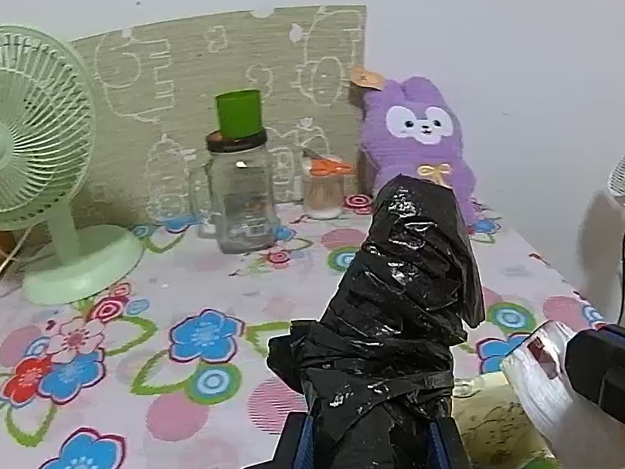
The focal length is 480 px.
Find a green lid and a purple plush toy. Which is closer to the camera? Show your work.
Green lid: pixel (239, 111), depth ≈ 47.2 cm
Purple plush toy: pixel (410, 132), depth ≈ 57.2 cm
Comparison: 47.2 < 57.2
Closer to the camera: green lid
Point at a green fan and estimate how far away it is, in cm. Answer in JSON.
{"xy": [3, 118], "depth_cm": 31.2}
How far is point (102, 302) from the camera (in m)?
0.475
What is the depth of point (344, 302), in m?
0.122
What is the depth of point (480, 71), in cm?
64.3
